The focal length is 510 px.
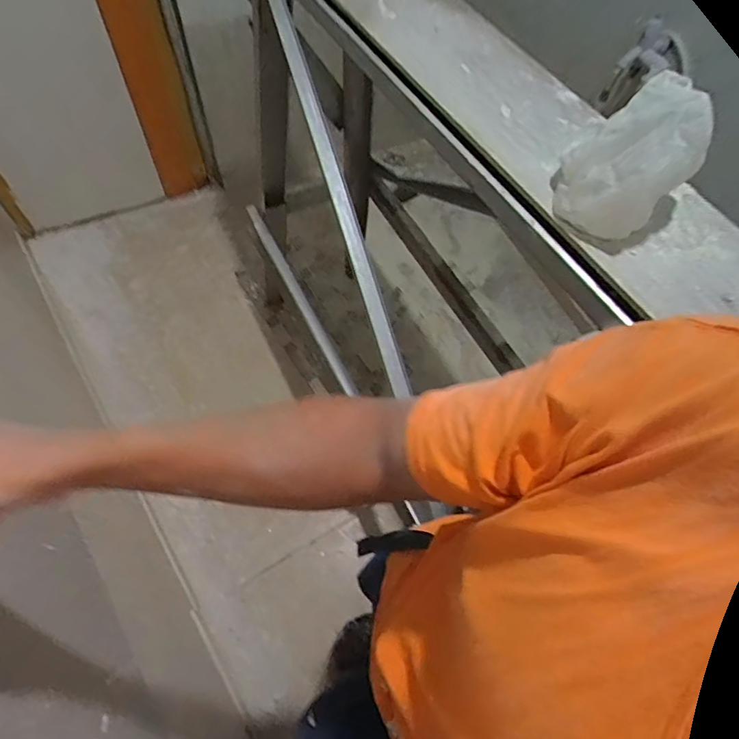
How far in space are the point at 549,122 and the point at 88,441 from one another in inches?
27.57

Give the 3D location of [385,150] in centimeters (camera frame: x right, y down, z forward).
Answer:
(7.2, -98.1, 229.3)

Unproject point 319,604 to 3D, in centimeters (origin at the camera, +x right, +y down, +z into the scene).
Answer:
(-13.5, 64.0, 139.6)

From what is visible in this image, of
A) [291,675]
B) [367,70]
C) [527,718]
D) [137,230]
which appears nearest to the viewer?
[527,718]

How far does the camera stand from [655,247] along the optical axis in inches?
23.05

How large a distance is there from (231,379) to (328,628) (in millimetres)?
848

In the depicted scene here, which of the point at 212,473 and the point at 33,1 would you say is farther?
the point at 33,1

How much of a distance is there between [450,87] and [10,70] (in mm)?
1450

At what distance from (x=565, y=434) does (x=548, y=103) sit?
66.0 centimetres

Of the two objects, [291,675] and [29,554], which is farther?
[291,675]

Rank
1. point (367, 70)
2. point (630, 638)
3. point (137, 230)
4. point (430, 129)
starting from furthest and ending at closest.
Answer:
point (137, 230) → point (367, 70) → point (430, 129) → point (630, 638)

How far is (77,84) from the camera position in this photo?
1.59m

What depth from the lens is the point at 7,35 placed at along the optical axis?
1.42 metres

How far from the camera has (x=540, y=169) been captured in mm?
633

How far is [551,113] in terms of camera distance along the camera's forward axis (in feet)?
2.42

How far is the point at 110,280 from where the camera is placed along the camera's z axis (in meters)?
1.86

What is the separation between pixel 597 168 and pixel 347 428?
39.9 cm

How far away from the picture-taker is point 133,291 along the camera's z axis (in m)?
1.91

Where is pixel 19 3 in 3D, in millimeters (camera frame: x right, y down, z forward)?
(-944, -986, 1382)

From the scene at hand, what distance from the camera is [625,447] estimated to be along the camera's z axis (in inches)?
9.61

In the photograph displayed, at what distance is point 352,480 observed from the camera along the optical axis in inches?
16.04

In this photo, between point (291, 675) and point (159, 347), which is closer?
point (291, 675)

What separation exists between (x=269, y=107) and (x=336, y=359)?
0.59m
